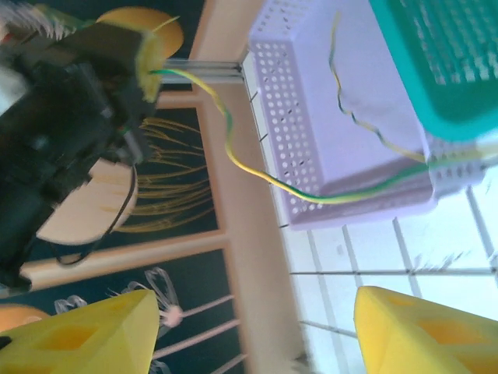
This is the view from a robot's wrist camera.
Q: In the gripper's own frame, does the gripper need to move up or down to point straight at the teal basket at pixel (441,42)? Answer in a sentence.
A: To aim directly at the teal basket at pixel (441,42), the end effector must shift, in its own frame, up.
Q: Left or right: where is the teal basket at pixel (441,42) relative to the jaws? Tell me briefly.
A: The teal basket at pixel (441,42)? right.
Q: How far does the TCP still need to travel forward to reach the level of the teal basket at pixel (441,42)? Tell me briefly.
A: Estimated 0.197 metres.
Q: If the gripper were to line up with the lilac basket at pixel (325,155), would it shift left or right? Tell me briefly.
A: My answer: right.
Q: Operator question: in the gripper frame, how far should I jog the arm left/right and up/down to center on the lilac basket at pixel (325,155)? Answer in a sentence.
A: Move the gripper 0.120 metres right and 0.098 metres down.
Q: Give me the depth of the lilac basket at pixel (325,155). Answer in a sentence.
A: Its depth is about 0.494 metres.
